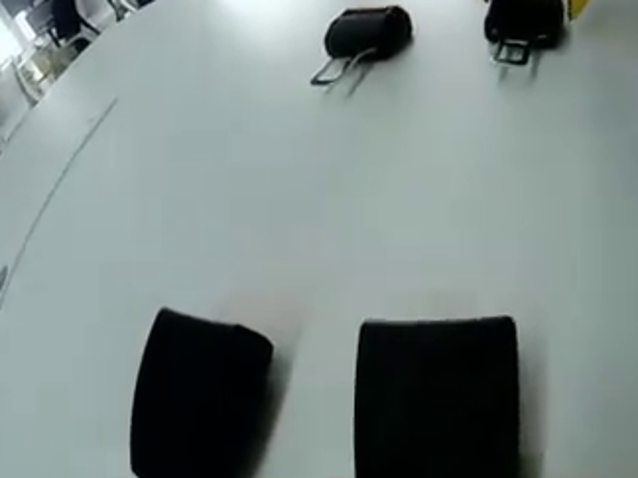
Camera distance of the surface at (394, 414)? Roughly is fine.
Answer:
The surface at (394, 414) has a depth from the camera of 11cm.
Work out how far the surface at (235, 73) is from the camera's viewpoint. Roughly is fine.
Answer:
The surface at (235, 73) sits 34cm from the camera.
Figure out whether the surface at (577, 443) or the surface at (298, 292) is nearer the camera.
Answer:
Comparing the surface at (298, 292) with the surface at (577, 443), the nearer to the camera is the surface at (577, 443).
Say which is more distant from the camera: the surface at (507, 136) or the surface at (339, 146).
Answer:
Of the surface at (507, 136) and the surface at (339, 146), the more distant from the viewpoint is the surface at (339, 146).
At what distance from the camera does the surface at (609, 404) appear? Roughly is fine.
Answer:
The range from the camera to the surface at (609, 404) is 11cm.
